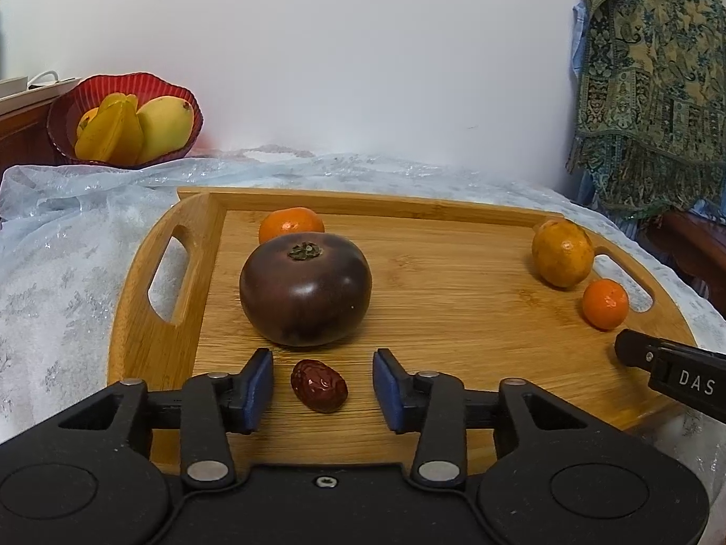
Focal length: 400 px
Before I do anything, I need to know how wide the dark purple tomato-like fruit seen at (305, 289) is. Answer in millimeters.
Maybe 63 mm.
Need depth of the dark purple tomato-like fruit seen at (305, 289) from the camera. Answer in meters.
I'd estimate 0.172 m.
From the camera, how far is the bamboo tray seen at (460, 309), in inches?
9.2 in.
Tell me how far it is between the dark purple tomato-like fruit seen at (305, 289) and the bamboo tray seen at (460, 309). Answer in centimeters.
Just about 11.2 cm.
